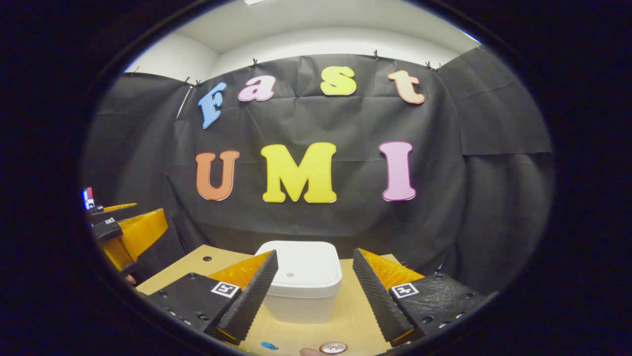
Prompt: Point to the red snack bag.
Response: I can't see the red snack bag here.

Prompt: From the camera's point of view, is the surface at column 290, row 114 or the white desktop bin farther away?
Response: the surface at column 290, row 114

